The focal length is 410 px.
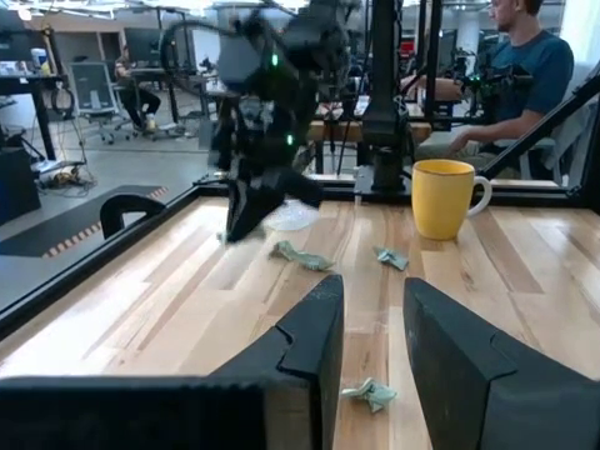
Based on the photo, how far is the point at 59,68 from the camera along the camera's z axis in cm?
391.3

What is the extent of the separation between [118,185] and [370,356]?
11.402 feet

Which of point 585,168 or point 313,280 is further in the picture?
point 585,168

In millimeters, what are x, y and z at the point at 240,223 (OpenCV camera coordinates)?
(-66, -2, 469)

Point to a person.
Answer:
(526, 63)

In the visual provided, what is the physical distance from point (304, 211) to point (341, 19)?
1.039 feet

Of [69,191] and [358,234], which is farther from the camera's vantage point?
[69,191]

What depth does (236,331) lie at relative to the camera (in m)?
0.399

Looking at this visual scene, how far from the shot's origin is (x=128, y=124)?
5.177m

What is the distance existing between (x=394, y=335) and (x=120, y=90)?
492.0cm

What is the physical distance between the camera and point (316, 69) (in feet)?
1.506

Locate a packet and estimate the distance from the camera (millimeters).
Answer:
[366,394], 311 millimeters

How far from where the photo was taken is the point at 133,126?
5202 mm

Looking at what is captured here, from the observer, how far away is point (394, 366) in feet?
1.110

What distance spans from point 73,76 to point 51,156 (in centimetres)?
84.8

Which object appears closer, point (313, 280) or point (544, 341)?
point (544, 341)

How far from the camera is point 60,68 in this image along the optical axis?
12.862 ft

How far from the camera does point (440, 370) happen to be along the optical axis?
7.3 centimetres

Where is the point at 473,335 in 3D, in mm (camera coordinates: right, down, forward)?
(31, 20, 68)
